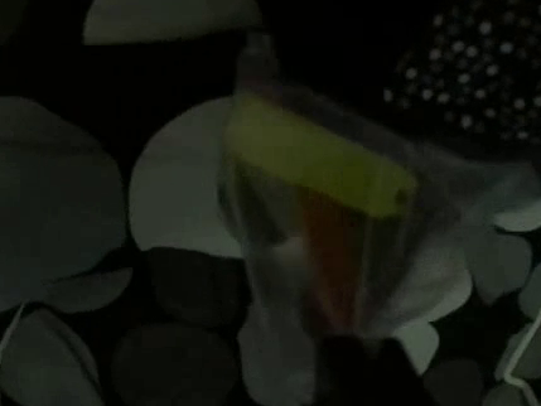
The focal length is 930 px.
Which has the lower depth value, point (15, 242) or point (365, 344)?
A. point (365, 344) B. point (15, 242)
A

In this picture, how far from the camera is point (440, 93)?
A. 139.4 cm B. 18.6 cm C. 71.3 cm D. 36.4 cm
D

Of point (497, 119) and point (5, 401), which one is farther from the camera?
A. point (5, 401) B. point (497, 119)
A

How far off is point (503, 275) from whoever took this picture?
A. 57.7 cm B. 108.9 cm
A

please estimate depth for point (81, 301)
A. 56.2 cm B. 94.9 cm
A

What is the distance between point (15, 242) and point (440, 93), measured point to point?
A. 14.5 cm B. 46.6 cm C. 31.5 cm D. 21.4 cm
D

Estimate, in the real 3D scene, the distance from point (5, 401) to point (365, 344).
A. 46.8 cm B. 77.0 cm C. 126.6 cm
A

